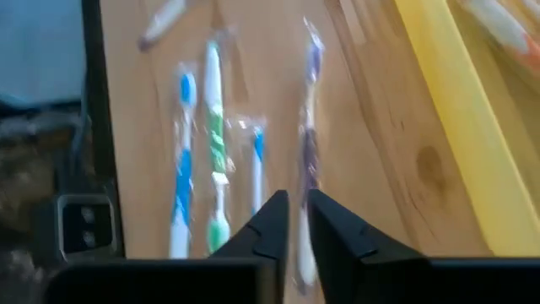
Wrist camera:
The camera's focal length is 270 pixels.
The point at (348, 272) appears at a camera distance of 6.4 centimetres.
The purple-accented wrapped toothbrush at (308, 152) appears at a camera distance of 20.8 centimetres.
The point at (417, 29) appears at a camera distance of 19.6 centimetres.
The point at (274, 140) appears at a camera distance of 21.6 centimetres.
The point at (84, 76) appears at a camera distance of 26.9 centimetres.
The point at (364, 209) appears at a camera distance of 19.3 centimetres.
